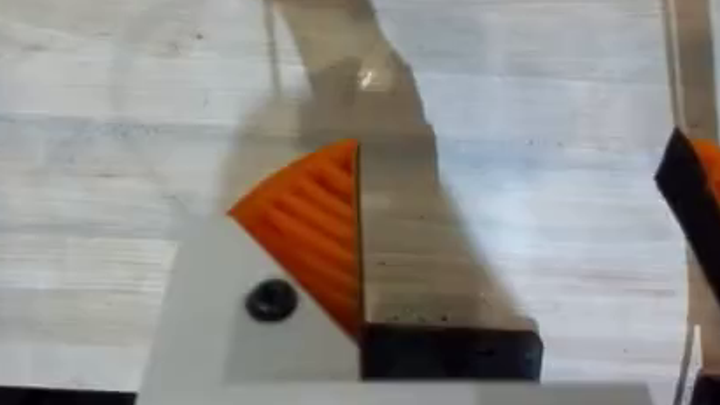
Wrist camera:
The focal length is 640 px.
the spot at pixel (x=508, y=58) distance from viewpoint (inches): 17
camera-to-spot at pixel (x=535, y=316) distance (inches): 19
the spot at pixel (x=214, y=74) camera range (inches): 18
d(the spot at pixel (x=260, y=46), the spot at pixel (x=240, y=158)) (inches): 3
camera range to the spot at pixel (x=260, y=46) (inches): 17
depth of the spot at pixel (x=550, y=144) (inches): 18
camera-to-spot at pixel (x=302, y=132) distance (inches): 18
